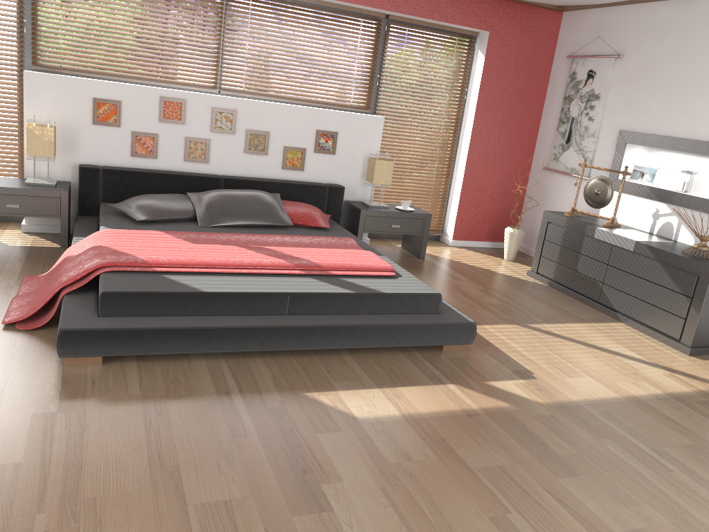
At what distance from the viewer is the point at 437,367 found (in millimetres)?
3309

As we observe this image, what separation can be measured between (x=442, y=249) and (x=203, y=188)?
243cm

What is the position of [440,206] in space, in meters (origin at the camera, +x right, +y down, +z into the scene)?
(0.90, -0.62, 6.43)

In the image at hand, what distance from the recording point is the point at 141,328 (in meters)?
2.83

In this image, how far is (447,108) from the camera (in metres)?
6.07

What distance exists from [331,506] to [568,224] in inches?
148

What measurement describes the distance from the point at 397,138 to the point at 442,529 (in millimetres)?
4475

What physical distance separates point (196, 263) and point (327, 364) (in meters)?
0.91

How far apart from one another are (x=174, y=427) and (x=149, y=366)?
22.1 inches

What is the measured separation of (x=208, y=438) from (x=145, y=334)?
0.71 metres

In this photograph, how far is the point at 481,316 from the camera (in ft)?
14.0

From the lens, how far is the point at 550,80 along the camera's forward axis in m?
6.20

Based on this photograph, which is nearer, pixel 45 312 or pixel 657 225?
pixel 45 312

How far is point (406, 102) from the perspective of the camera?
19.4ft

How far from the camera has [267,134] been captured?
17.1 feet

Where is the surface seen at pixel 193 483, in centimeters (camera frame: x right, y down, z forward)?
(-55, 74, 209)

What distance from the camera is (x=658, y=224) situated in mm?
4971

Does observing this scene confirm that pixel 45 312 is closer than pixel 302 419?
No

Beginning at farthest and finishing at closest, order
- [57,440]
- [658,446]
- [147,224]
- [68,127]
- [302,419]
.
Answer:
[68,127]
[147,224]
[658,446]
[302,419]
[57,440]

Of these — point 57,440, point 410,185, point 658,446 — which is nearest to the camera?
point 57,440

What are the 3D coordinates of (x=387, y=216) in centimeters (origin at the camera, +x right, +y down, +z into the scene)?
(29, -43, 538)

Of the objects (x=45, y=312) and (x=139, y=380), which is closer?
(x=139, y=380)

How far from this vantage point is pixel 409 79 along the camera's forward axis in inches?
230
